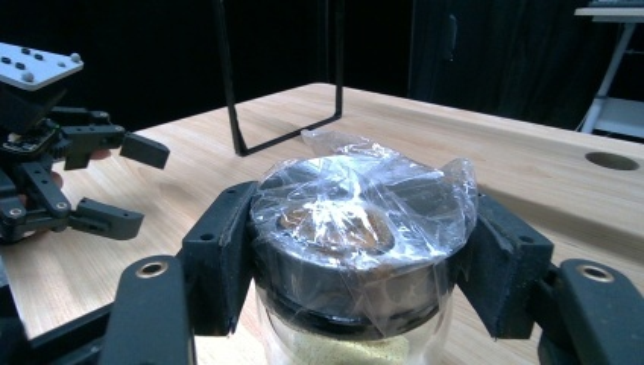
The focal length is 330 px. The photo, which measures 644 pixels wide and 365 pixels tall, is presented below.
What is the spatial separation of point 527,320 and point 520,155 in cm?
38.8

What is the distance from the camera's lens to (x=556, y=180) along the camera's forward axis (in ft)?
1.139

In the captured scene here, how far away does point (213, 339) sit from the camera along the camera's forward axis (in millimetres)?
193

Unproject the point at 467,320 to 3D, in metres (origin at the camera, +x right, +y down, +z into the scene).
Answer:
(0.089, 0.085, 0.202)

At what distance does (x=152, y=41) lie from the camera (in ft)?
3.627

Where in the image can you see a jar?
(357,228)

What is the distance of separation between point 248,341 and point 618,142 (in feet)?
1.687

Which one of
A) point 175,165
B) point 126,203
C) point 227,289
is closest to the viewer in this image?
point 227,289

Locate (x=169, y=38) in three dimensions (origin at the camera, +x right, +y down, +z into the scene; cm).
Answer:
(-52.5, -49.6, 113.4)

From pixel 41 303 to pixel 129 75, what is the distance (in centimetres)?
108.2

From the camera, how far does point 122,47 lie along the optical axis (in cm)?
105.4

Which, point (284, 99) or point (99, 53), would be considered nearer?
point (284, 99)

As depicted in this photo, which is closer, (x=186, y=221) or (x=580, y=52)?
(x=186, y=221)

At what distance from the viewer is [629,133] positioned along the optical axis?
1.419 metres

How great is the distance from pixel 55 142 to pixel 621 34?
189.1 cm

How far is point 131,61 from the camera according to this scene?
3.560 ft

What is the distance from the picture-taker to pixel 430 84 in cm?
152.5

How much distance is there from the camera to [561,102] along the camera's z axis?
1734 mm
